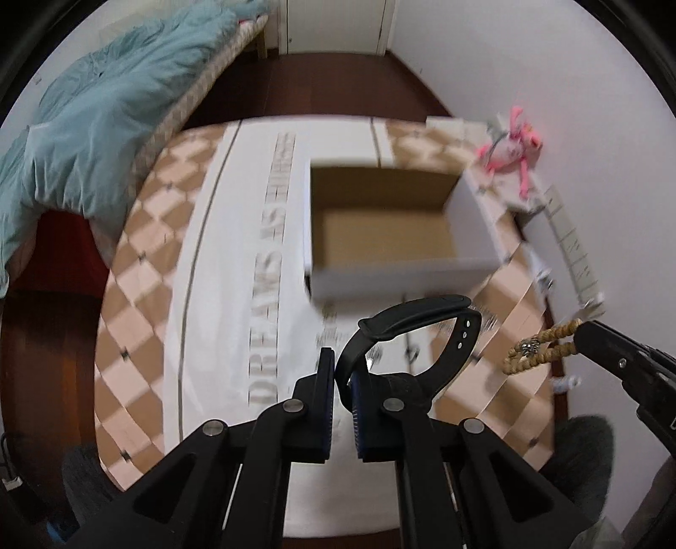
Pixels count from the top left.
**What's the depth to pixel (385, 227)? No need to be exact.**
29 cm.

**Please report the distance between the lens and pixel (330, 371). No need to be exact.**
10 cm.

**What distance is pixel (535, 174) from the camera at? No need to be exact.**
66 cm.

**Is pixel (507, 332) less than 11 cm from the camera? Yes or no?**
No.

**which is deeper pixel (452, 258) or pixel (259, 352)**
Pixel (452, 258).

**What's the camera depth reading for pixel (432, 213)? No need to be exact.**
30 cm.

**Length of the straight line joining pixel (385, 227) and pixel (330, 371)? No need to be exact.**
22 cm.

